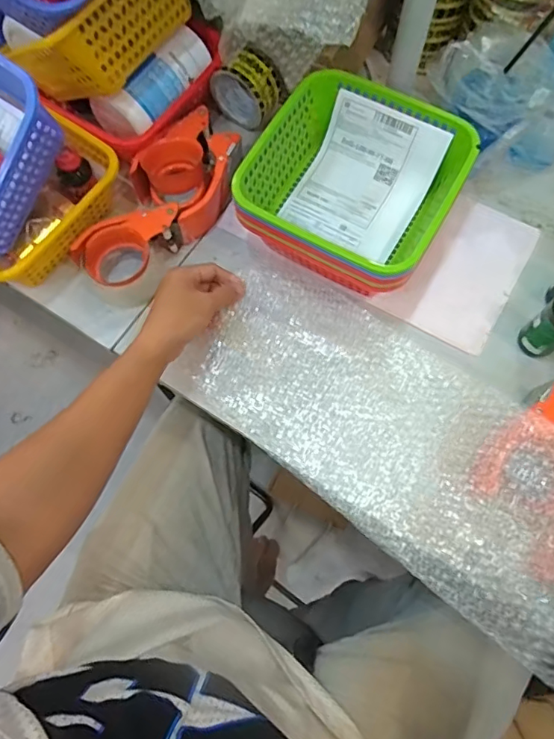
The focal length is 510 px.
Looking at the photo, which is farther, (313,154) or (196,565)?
(313,154)

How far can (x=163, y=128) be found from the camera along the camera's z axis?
0.657m

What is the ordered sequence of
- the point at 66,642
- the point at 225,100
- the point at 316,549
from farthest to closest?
the point at 316,549 > the point at 225,100 > the point at 66,642

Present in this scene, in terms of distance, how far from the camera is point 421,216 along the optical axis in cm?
62.7

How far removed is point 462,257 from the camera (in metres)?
0.656

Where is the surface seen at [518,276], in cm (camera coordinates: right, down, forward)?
(30.7, -11.8, 64.4)

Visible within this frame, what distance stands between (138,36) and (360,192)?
320 mm

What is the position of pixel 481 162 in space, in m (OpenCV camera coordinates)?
(0.284, -0.287, 0.703)

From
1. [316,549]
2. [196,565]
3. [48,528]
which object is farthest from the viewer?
[316,549]

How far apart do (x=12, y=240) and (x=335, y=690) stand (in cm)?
61.6

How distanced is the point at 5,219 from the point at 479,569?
615 millimetres

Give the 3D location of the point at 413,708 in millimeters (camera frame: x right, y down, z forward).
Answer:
(135, 335, 501)

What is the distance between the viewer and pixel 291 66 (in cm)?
48.3

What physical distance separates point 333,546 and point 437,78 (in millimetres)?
994

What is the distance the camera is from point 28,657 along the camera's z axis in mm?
469

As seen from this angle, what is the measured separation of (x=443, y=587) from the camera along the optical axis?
0.489 meters

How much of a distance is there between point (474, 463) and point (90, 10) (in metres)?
0.623

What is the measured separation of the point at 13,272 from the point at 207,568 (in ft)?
1.344

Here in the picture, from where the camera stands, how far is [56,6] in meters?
0.523

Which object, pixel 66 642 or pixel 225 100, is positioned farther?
pixel 225 100

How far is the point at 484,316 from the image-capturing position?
0.628m

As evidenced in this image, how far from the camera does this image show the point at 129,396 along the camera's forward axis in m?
0.483

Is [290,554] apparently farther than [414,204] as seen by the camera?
Yes
